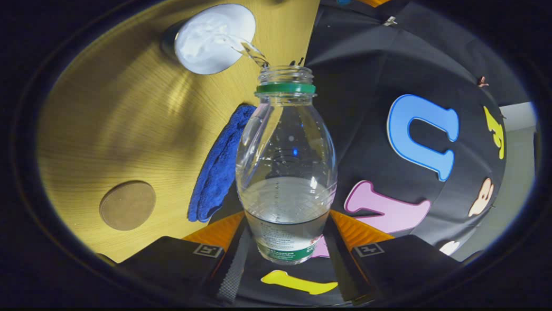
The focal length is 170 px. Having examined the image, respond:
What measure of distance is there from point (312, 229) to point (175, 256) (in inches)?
3.48

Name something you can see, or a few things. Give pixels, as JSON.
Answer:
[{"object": "round brown coaster", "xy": [127, 205]}, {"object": "teacup", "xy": [212, 37]}, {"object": "towel", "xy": [220, 164]}, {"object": "clear water bottle", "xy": [285, 167]}]

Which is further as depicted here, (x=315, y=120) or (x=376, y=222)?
(x=376, y=222)

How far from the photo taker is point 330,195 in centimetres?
10.3

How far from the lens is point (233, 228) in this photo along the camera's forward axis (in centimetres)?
11.2

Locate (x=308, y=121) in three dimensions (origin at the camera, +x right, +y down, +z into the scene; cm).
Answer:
(1.7, -2.1, 9.0)

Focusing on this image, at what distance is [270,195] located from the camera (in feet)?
0.31

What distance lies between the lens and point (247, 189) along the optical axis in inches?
3.93

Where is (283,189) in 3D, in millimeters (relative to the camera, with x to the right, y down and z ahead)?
(4, 21, 92)

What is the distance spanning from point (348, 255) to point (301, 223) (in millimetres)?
38

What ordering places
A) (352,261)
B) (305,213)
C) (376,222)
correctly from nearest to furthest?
(352,261)
(305,213)
(376,222)

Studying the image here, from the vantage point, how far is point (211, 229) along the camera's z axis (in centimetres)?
10.7

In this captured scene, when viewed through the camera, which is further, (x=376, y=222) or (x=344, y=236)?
(x=376, y=222)

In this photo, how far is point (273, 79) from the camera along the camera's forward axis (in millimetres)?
88

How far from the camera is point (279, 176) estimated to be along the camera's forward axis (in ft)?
0.30

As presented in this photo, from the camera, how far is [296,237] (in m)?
0.10

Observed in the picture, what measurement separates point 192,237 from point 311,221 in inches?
3.13
